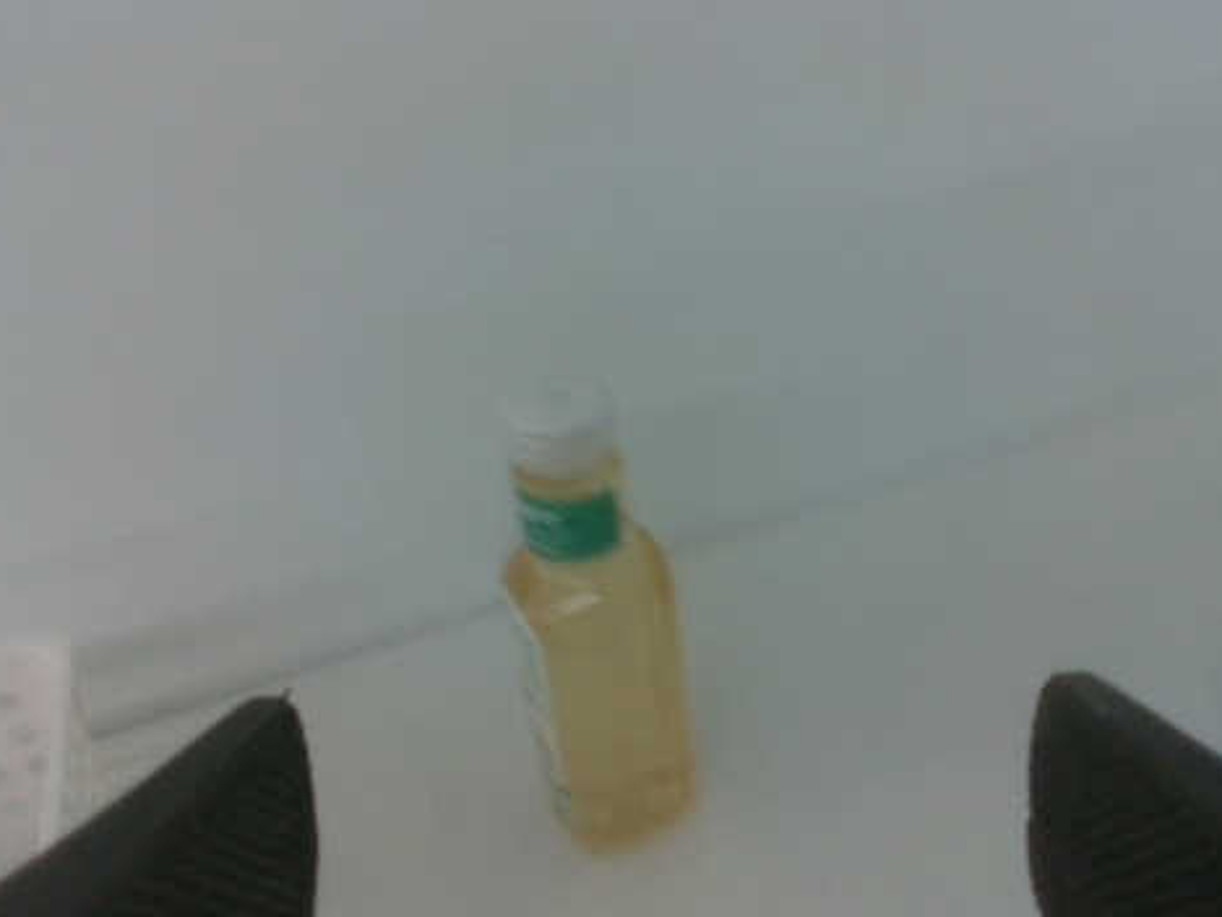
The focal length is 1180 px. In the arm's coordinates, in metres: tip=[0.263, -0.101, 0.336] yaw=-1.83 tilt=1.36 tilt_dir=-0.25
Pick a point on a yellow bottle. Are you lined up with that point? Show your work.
Yellow bottle: pixel (592, 649)
Where the gripper would land if it went straight down: below the image
Error right in the image ≈ -0.033 m
Error up in the image ≈ 0.243 m
Image right, in the arm's axes = (cos(yaw), sin(yaw)) = (cos(-1.83), sin(-1.83)) = (-0.256, -0.967)
Image up, in the arm's axes = (-sin(yaw), cos(yaw)) = (0.967, -0.256)
Move = error right · image right + error up · image up = -0.033 · (-0.256, -0.967) + 0.243 · (0.967, -0.256) = (0.243, -0.030) m
Goal = tip + move = (0.263, -0.101) + (0.243, -0.030) = (0.506, -0.131) m
Length of the move = √(0.243² + (-0.030)²) = 0.245 m
Lined up (within 0.02 m)? 0.245 ≥ 0.02, so no
